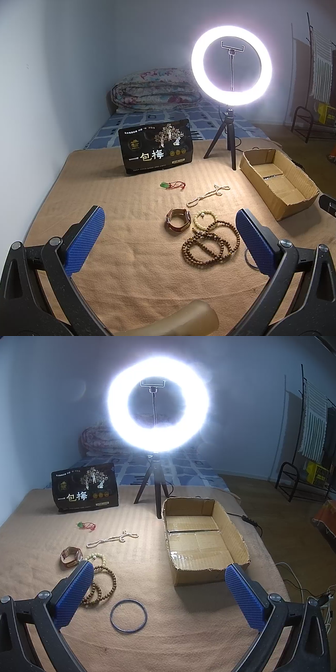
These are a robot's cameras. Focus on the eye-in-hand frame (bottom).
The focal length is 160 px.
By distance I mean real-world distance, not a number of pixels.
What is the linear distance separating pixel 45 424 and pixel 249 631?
1192 millimetres

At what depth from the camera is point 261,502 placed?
135.0cm

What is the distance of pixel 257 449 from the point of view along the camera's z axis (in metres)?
1.682

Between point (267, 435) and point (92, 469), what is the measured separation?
199.8 centimetres

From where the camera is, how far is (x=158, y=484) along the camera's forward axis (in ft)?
1.620

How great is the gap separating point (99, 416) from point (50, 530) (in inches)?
53.48

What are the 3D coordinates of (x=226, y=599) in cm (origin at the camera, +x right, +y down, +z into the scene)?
(12.7, 19.5, 27.3)

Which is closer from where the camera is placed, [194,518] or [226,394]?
[194,518]

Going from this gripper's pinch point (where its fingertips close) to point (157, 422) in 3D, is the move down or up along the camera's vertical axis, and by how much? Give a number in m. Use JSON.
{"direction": "up", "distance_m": 0.276}

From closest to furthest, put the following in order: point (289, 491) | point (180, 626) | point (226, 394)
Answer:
point (180, 626), point (226, 394), point (289, 491)

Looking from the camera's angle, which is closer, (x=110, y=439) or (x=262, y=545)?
(x=262, y=545)

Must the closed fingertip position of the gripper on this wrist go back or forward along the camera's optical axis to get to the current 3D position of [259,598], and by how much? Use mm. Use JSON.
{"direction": "back", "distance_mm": 64}

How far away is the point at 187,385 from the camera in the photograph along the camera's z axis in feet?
1.078

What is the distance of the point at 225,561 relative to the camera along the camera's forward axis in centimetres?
34.8

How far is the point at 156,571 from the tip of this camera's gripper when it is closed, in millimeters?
226

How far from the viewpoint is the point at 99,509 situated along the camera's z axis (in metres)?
0.521

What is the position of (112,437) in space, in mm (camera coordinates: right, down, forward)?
(-419, -518, 1098)

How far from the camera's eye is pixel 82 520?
460 millimetres

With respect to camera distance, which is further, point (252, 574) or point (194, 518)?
point (194, 518)

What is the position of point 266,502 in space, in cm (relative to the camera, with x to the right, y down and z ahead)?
(97.8, -3.3, 135.5)

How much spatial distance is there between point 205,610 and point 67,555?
1.154ft

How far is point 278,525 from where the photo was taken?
41.40 inches

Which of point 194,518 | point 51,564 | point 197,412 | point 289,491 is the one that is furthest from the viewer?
point 289,491

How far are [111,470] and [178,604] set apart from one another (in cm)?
44.0

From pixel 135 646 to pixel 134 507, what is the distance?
430 millimetres

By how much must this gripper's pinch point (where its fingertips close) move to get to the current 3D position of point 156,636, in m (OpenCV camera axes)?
(-0.009, 0.182, 0.079)

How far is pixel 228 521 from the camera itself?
1.340 ft
